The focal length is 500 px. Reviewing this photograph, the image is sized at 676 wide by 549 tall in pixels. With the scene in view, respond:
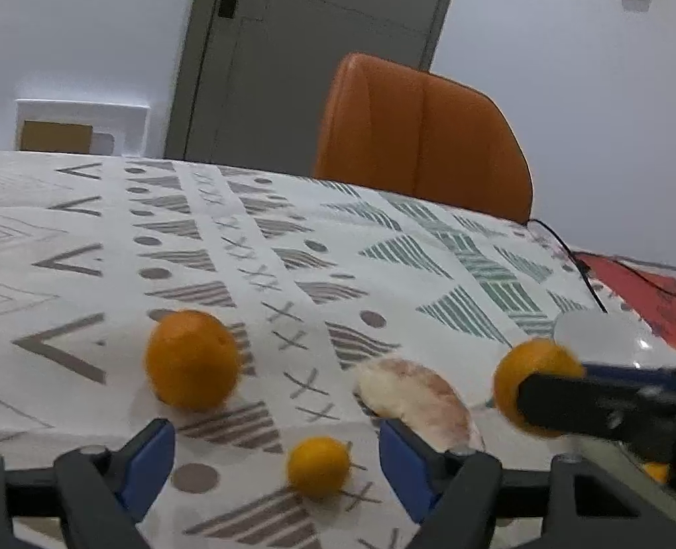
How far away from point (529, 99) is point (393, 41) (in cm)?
60.4

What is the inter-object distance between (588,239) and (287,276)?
40.65 inches

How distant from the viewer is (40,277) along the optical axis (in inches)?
9.32

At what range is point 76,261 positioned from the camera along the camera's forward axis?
0.853 ft

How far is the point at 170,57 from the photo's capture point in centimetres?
143.1

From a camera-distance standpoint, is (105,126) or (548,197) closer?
(548,197)

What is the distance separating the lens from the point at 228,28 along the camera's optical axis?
1448 millimetres

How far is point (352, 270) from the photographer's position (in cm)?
35.6

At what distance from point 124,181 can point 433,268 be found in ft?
0.885

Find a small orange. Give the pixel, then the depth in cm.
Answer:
(319, 465), 17.2 cm

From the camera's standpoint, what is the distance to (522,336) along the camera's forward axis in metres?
0.348

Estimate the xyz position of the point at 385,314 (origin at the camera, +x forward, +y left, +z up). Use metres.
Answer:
(0.310, -0.030, -0.025)

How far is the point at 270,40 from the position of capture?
1513mm

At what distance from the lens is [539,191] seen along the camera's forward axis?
4.146 feet

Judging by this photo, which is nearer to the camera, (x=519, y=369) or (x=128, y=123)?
(x=519, y=369)

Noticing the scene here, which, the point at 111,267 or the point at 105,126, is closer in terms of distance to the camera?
the point at 111,267

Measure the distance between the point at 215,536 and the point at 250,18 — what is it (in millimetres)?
1625

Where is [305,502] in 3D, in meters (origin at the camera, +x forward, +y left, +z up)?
(0.173, 0.011, -0.087)
